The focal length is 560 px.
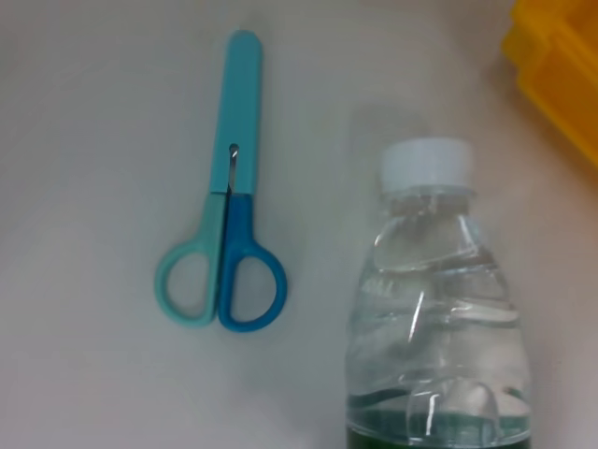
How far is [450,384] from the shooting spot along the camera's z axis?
0.565 feet

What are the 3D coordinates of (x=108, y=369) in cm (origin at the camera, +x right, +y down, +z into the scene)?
(-7.7, 5.6, 22.5)

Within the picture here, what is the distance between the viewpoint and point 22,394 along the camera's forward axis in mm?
225

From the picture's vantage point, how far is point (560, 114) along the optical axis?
0.20 m

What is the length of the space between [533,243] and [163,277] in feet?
0.48

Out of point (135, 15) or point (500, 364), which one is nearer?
point (500, 364)

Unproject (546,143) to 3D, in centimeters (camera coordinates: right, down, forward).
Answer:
(9.6, -3.3, 22.7)

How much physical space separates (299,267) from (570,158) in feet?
0.38

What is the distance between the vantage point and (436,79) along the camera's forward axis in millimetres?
233

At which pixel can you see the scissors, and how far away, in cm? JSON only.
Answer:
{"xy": [223, 244], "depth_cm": 22.6}

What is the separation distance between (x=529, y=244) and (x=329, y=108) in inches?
3.79

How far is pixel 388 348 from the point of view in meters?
0.19

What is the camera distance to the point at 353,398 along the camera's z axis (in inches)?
7.39

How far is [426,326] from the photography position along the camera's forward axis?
0.18 m

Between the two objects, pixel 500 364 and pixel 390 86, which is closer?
pixel 500 364

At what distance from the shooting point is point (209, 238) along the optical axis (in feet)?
0.74

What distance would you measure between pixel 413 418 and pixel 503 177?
0.11m
